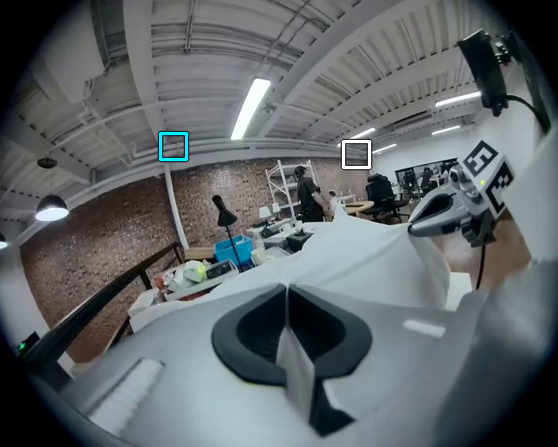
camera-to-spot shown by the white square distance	5.4m
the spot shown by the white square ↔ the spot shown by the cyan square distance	6.7m
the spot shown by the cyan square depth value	1.7m
